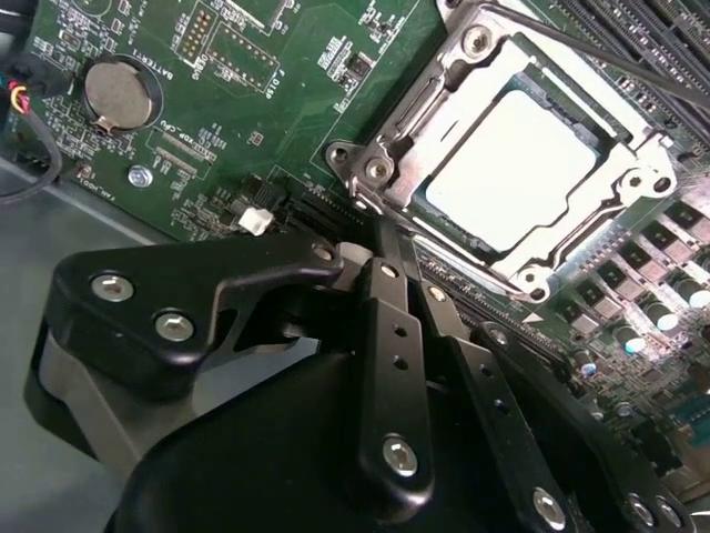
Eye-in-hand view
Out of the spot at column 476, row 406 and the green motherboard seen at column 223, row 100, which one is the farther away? The green motherboard seen at column 223, row 100
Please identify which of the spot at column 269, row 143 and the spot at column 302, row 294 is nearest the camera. The spot at column 302, row 294
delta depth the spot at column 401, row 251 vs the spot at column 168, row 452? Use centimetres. About 8.3 centimetres
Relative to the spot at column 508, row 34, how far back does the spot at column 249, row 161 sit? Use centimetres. About 2.7 centimetres
